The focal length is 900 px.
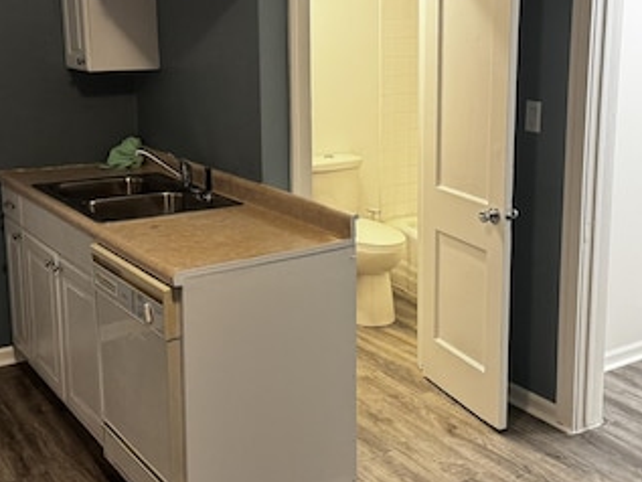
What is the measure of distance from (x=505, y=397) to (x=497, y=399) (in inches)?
1.6

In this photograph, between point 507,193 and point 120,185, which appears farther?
point 120,185

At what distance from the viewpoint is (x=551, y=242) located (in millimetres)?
3293

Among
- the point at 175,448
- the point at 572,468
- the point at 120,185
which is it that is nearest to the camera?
the point at 175,448

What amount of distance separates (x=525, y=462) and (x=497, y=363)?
1.18 ft

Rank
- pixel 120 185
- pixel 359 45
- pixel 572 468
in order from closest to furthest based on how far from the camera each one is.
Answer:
pixel 572 468 < pixel 120 185 < pixel 359 45

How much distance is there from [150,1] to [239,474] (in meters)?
2.01

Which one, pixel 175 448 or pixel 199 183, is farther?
pixel 199 183

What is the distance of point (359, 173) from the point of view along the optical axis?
191 inches

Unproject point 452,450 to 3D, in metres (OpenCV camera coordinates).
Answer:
(0.48, 0.75, 3.29)

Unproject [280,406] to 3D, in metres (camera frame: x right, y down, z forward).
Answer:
(-0.12, 0.49, 2.79)

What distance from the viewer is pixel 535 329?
3464 millimetres

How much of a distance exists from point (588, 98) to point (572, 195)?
0.35 m

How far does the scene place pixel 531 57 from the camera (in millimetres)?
3217

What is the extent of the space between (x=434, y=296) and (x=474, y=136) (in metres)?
0.75

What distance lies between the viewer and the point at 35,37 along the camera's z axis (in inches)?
151

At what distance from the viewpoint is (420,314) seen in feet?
12.5

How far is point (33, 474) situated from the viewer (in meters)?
3.21

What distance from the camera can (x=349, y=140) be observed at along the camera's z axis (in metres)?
4.87

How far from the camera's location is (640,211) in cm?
388

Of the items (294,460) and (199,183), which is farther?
(199,183)

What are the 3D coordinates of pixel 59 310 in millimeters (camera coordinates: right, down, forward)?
(-954, 250, 3428)

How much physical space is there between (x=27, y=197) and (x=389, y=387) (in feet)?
5.37
